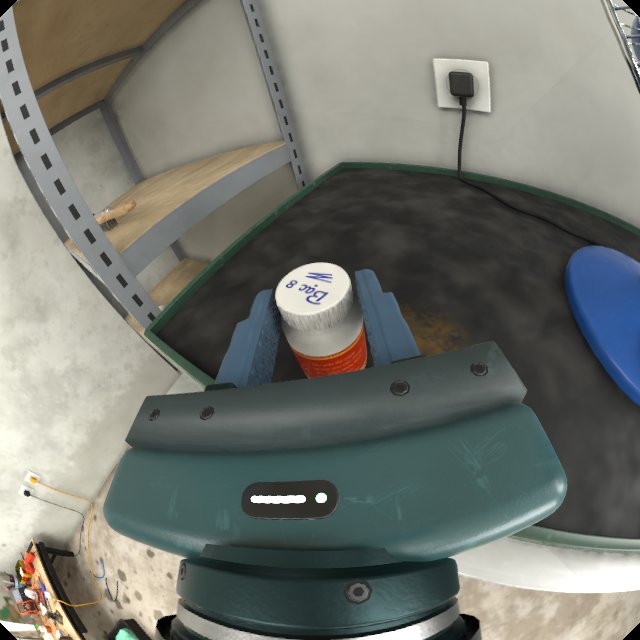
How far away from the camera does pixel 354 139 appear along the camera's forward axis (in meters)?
0.414

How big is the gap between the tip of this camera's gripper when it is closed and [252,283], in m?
0.135

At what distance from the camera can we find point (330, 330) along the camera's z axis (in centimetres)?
13.1

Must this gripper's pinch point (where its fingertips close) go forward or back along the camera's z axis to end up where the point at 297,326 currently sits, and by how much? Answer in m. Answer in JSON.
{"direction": "back", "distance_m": 0.021}

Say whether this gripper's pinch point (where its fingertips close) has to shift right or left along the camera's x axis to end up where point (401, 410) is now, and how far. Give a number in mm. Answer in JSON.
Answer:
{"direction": "right", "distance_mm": 19}

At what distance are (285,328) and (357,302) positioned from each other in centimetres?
4.2

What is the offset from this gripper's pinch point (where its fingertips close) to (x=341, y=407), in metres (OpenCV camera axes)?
(0.007, 0.034, -0.094)

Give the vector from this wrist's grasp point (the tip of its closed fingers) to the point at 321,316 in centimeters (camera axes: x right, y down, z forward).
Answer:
(0.2, 1.3, -2.9)

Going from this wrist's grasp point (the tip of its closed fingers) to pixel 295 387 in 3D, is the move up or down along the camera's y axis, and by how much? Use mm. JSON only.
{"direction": "down", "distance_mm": 32}

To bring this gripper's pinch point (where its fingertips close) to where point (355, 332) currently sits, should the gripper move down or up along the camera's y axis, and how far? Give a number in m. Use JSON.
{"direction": "down", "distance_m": 0.021}

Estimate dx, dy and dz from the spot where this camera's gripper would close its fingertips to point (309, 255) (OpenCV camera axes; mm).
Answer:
(-9, -54, 125)

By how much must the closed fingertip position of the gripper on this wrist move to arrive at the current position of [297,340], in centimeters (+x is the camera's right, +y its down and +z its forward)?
(-1.0, 2.5, -1.5)

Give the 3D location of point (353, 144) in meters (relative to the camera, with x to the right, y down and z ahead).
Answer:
(0.063, -0.331, 0.423)

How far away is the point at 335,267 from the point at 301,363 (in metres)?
0.061

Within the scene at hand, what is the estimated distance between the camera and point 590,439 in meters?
0.095

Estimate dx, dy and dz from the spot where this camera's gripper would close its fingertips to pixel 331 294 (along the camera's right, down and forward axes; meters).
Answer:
(0.007, 0.002, -0.026)

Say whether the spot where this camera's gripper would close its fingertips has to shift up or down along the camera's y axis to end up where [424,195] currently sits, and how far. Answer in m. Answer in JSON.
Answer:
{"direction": "up", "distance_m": 0.160}

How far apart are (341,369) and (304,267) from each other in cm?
6.3

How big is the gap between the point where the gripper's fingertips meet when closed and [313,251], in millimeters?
141

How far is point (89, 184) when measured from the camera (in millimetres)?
718
